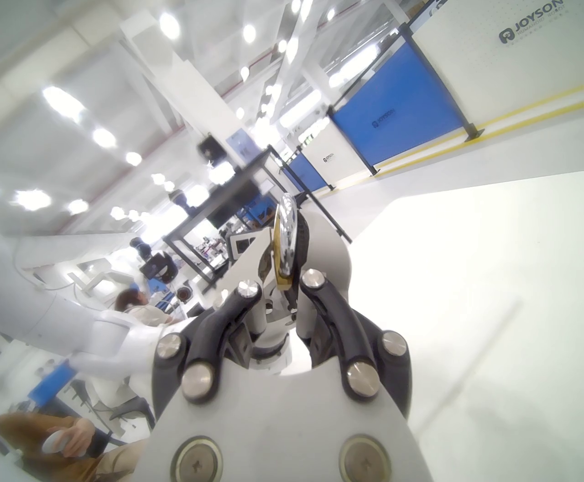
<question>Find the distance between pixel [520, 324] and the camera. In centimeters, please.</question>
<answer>It's roughly 22.1 cm from the lens.</answer>
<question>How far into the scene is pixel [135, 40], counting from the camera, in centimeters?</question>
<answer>About 179.3 cm.</answer>
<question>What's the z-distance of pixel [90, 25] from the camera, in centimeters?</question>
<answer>About 159.8 cm from the camera.</answer>
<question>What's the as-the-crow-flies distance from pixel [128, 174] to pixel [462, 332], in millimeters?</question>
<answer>Best guess: 5107 mm.</answer>
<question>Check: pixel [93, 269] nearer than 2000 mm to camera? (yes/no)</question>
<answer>No</answer>
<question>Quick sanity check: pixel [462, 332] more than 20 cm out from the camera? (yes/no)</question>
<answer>Yes</answer>
